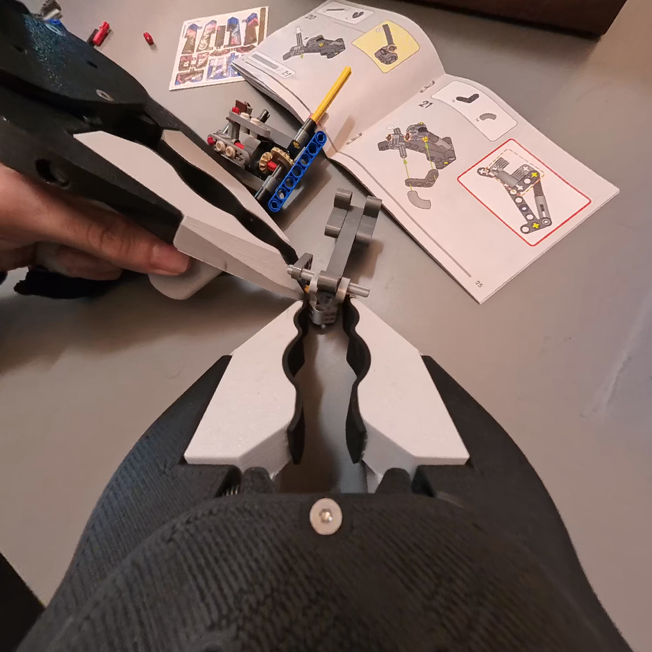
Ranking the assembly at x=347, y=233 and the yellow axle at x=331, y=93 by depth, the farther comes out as the yellow axle.
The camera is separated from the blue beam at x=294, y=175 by 16.3 cm.
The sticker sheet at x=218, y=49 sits 23.0 cm from the camera.
